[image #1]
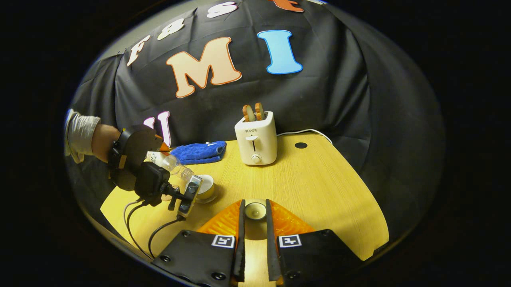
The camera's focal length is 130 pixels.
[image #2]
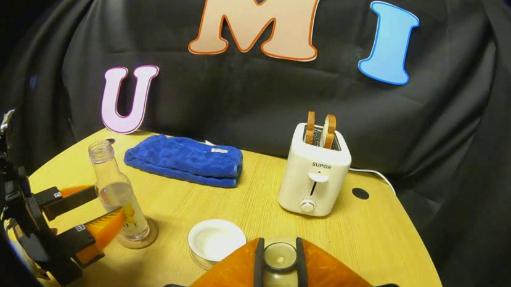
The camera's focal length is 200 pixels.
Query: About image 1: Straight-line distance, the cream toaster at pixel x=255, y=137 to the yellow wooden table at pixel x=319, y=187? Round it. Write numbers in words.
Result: Twenty-five centimetres.
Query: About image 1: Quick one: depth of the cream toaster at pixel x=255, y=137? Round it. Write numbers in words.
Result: Thirty-nine centimetres.
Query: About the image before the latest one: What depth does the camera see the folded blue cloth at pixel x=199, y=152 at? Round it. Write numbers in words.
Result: Fifty-nine centimetres.
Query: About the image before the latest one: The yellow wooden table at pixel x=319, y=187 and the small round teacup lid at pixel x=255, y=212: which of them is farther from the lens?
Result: The yellow wooden table.
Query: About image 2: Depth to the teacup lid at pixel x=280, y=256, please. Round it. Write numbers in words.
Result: Twelve centimetres.
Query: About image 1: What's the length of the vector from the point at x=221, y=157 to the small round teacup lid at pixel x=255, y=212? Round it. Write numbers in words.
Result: Forty-seven centimetres.
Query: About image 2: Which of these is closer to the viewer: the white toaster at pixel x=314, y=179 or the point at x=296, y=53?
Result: The white toaster at pixel x=314, y=179.
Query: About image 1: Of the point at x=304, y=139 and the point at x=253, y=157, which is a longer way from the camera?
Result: The point at x=304, y=139.
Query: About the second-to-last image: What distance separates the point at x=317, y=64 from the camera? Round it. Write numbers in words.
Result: Forty-two centimetres.
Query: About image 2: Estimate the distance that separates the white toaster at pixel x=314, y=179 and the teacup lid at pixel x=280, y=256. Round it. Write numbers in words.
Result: Twenty-five centimetres.
